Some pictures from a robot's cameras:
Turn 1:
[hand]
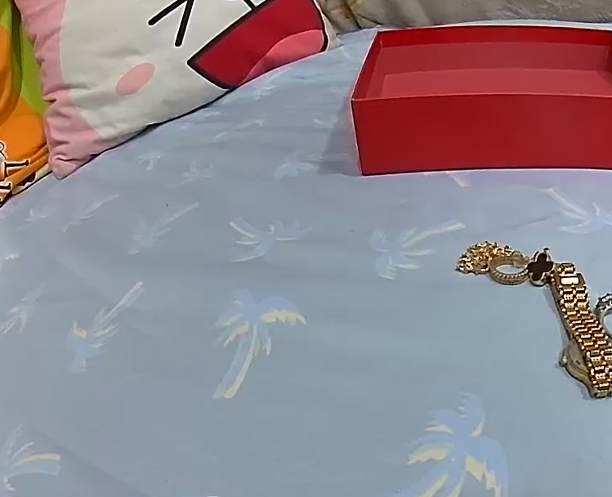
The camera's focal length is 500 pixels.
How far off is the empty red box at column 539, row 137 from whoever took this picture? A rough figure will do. It's about 27 cm away.
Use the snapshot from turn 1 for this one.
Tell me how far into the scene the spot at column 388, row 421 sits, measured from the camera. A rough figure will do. The camera is 15 cm from the spot at column 388, row 421.
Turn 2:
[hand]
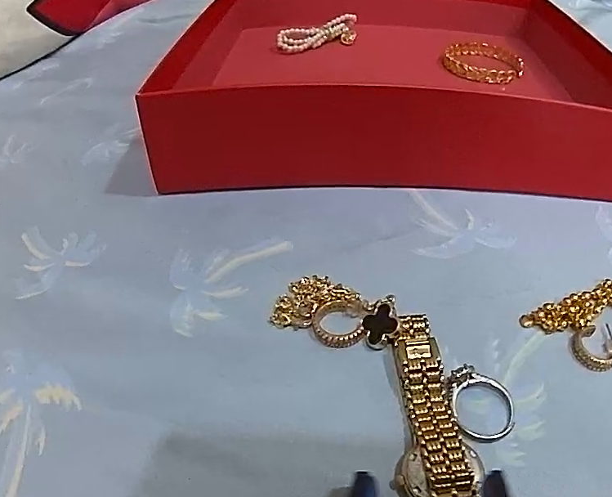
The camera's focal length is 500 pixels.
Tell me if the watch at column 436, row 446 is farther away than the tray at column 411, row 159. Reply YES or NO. NO
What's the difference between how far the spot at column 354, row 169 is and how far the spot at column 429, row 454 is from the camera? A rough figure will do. The spot at column 354, row 169 is farther by 9 cm.
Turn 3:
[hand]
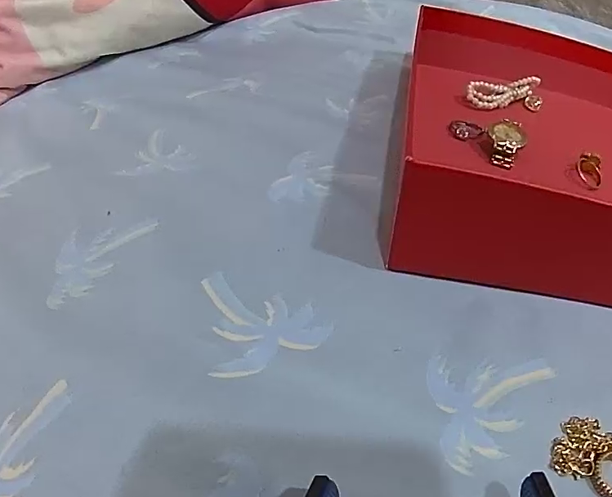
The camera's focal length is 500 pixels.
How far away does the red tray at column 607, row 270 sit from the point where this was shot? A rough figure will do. Maybe 17 cm.
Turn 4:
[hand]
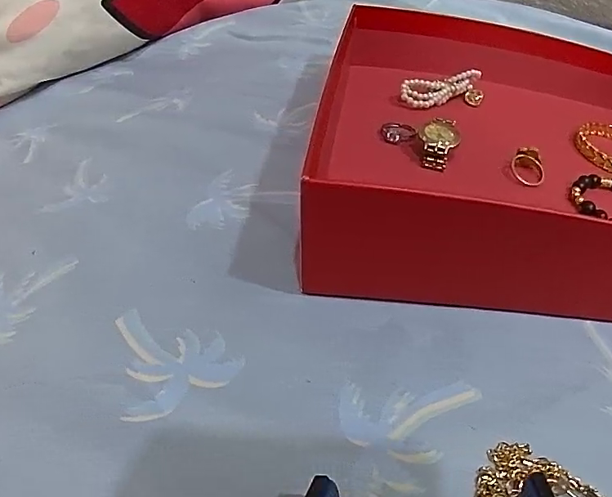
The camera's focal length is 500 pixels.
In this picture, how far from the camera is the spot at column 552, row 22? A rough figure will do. I'd say 42 cm.
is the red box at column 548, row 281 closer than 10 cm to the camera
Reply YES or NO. NO
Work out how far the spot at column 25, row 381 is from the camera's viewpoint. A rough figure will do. Approximately 16 cm.
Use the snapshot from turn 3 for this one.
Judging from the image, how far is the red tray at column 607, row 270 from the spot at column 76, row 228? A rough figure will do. Straight line: 22 cm.
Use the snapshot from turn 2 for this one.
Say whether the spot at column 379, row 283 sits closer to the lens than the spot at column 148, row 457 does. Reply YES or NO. NO
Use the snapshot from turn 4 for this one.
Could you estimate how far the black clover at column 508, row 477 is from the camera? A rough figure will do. It's 13 cm away.
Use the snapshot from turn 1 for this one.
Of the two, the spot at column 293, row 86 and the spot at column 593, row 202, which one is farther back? The spot at column 293, row 86 is the farther one.
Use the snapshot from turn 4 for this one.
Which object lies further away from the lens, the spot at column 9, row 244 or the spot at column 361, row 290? The spot at column 9, row 244 is farther.
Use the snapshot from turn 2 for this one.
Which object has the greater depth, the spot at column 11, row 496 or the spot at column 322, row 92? That's the spot at column 322, row 92.
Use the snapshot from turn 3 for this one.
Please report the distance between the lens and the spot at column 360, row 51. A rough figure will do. 37 cm from the camera.
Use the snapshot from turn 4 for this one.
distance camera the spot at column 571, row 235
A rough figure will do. Approximately 15 cm.
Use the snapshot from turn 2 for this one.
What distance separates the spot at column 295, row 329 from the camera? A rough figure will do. Its depth is about 16 cm.
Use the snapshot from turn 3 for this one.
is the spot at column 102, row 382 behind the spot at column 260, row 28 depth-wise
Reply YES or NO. NO
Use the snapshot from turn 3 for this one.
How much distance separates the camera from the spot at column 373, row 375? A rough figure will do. The camera is 15 cm from the spot at column 373, row 375.
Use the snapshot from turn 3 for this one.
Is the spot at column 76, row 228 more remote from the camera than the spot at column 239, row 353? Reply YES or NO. YES
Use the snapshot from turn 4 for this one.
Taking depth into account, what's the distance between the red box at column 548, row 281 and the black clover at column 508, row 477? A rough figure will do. Looks like 7 cm.
